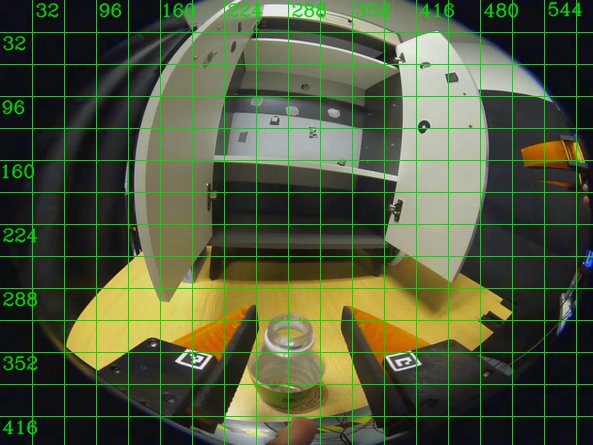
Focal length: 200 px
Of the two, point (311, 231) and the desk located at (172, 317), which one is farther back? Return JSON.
{"estimate": "point (311, 231)"}
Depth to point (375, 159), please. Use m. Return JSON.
{"estimate_m": 0.586}
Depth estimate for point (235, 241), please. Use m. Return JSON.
{"estimate_m": 0.434}
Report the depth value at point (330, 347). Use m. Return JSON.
{"estimate_m": 0.279}
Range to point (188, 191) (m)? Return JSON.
{"estimate_m": 0.267}
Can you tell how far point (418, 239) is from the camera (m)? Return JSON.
{"estimate_m": 0.379}
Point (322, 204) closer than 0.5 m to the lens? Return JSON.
{"estimate": false}
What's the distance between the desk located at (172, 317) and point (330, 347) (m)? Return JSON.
{"estimate_m": 0.305}
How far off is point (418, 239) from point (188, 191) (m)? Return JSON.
{"estimate_m": 0.460}
